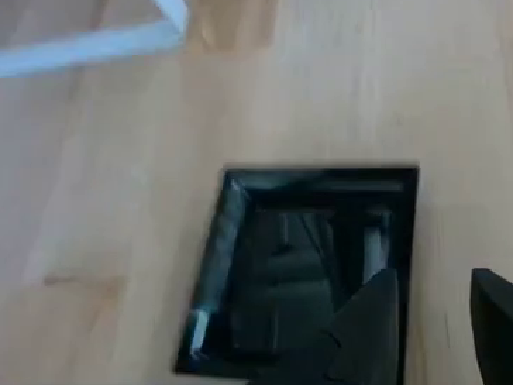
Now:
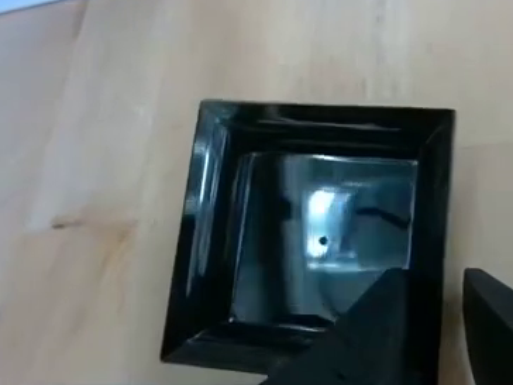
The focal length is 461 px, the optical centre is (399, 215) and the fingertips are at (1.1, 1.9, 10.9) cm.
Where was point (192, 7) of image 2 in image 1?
[186, 79]
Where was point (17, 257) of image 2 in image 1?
[8, 311]
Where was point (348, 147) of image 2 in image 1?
[335, 200]
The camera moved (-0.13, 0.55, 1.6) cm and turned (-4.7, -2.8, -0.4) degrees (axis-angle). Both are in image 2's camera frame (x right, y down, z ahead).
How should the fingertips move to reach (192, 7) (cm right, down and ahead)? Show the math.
Same point in image 1: (186, 79)
Lens distortion: small
Without the rotation = (186, 79) rotated by (4.7, 2.8, 0.4) degrees = (208, 39)
Disparity in y = 39 - 7 = 32 px
Pixels from centre = 39 - 215 = -176 px
Depth = (focal length * move down - pixels from centre * move ahead) / disparity = (461 * 0.55 - (-176) * 1.6) / 32 = (253.55 - (-281.6)) / 32 = 535.15 / 32 = 16.7 cm
Right of the camera = (x - centre x) * depth / focal length = (192 - 399) * 16.7 / 461 = -7.5 cm
Down from the camera = (y - centre y) * depth / focal length = (7 - 215) * 16.7 / 461 = -7.5 cm
From the fingertips = (right, down, depth) - fingertips = (-7.5, -7.5, 16.7) - (1.1, 1.9, 10.9) = (-8.6, -9.4, 5.8) cm
Would closing now pinch that exact spot? no
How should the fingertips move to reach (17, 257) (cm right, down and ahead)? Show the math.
Same point in image 1: (8, 311)
Lens distortion: small
Without the rotation = (8, 311) rotated by (4.7, 2.8, 0.4) degrees = (49, 267)
Disparity in x = 49 - 17 = 32 px
Pixels from centre = 49 - 399 = -350 px
Depth = (focal length * move right - pixels from centre * move ahead) / disparity = (461 * (-0.13) - (-350) * 1.6) / 32 = (-59.93 - (-560)) / 32 = 500.07 / 32 = 15.6 cm
Right of the camera ~ -13.1 cm
Down from the camera ~ 1.4 cm
From the fingertips = (right, down, depth) - fingertips = (-13.1, 1.4, 15.6) - (1.1, 1.9, 10.9) = (-14.2, -0.5, 4.7) cm
Would closing now pinch that exact spot? no
